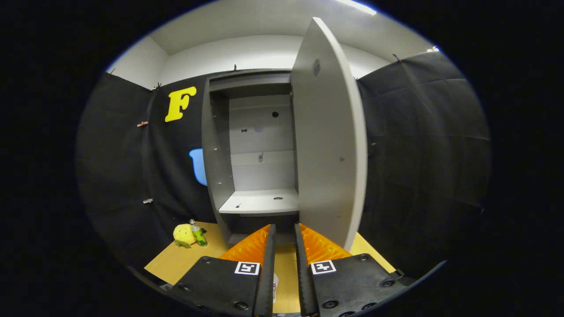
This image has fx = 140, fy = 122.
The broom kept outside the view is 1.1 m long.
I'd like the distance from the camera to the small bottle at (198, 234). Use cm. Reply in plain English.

The distance from the camera to the small bottle at (198, 234) comes out to 54.9 centimetres.

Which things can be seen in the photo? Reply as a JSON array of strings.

["open cabinet", "cabinet door", "shelf", "black curtains", "yellow letter F", "blue shape", "yellow object", "green object", "wooden surface", "gripper with orange fingers"]

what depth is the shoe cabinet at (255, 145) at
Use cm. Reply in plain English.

The shoe cabinet at (255, 145) appears at a camera distance of 74.6 centimetres.

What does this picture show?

A gripper with orange fingers faces an open grey cabinet on a wooden surface, with black curtains around it and a few small items to the left.

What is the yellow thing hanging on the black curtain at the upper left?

It is a yellow letter F.

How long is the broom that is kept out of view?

1.1 m

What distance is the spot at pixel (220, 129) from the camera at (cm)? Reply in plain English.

From the viewpoint of this photo, the spot at pixel (220, 129) is 57.9 centimetres away.

